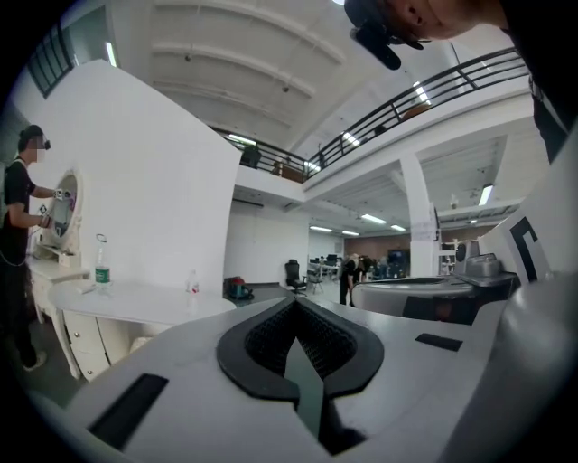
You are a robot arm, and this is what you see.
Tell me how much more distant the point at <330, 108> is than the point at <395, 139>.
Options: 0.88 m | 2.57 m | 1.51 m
1.51 m
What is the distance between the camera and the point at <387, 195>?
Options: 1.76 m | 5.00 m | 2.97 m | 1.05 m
2.97 m
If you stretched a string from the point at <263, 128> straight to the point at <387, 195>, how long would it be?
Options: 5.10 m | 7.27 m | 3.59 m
5.10 m
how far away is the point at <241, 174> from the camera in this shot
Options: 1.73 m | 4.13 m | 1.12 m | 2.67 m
2.67 m
